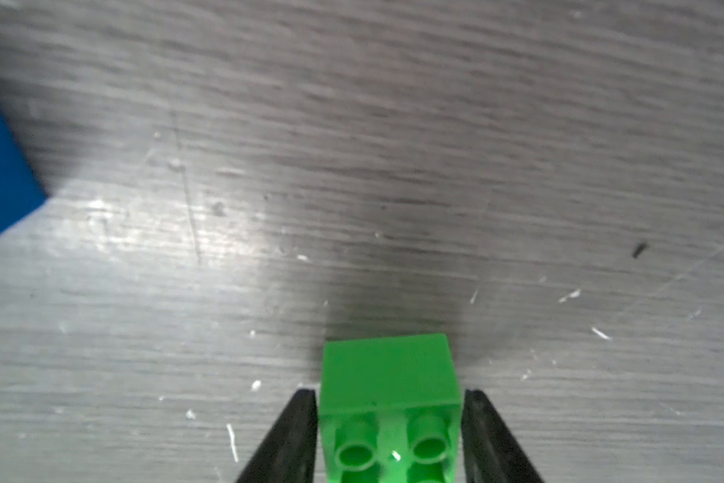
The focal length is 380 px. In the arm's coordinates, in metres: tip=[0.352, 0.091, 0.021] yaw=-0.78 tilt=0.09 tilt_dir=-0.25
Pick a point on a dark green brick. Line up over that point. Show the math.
Dark green brick: pixel (390, 407)
Where the gripper would land: (403, 408)
Offset right in the image ~ -0.003 m
Offset up in the image ~ 0.009 m
Image right, in the arm's axes = (cos(yaw), sin(yaw)) = (cos(-0.78), sin(-0.78)) = (0.711, -0.703)
Image up, in the arm's axes = (-sin(yaw), cos(yaw)) = (0.703, 0.711)
Move = offset right * image right + offset up * image up = -0.003 * (0.711, -0.703) + 0.009 * (0.703, 0.711) = (0.004, 0.009) m
New position = tip + move = (0.352, 0.091) + (0.004, 0.009) = (0.356, 0.100) m
Distance to move = sqrt(0.004**2 + 0.009**2) = 0.010 m
Already lined up (within 0.02 m)? 0.010 < 0.02, so yes
